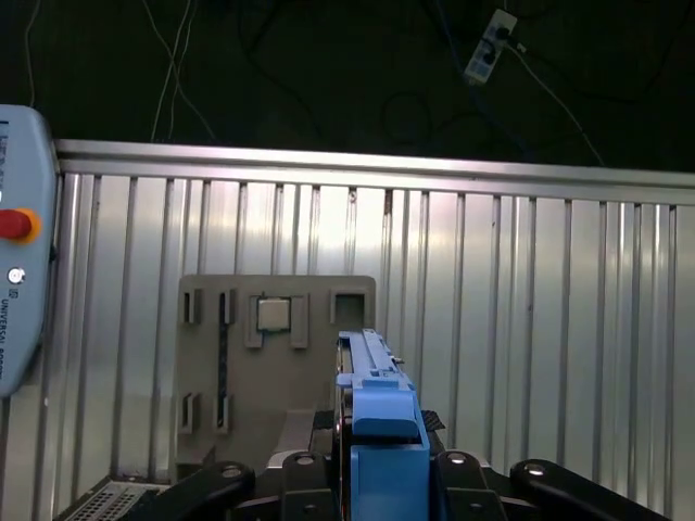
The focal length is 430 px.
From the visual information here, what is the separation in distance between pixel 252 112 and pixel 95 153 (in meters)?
0.900

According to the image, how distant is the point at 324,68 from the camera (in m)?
1.310

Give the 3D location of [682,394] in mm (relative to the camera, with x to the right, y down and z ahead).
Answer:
(373, 143, 471)

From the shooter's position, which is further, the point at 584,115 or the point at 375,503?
the point at 584,115

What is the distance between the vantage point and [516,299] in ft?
1.552

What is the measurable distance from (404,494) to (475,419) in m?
0.386

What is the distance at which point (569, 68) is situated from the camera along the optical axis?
1.342 meters

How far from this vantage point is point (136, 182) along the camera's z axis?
18.63 inches

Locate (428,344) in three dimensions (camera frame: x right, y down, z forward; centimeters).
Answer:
(9.1, 8.6, 46.8)

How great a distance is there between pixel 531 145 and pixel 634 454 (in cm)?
106.7

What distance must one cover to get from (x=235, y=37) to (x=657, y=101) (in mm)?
1340

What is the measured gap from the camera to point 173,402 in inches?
18.07

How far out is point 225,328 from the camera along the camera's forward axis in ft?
1.464

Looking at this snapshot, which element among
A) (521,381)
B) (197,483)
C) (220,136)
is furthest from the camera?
(220,136)

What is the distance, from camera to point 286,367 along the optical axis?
0.454 metres

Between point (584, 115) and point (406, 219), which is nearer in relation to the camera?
point (406, 219)

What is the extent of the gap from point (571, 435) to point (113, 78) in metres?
1.484

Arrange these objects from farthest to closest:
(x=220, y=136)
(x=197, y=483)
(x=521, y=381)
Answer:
1. (x=220, y=136)
2. (x=521, y=381)
3. (x=197, y=483)

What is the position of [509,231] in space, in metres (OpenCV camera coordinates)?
(0.182, -0.037, 0.476)

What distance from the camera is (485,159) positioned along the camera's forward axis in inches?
51.87

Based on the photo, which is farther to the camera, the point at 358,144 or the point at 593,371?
the point at 358,144

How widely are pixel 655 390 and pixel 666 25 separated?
1.440 meters

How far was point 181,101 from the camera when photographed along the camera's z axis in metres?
1.304
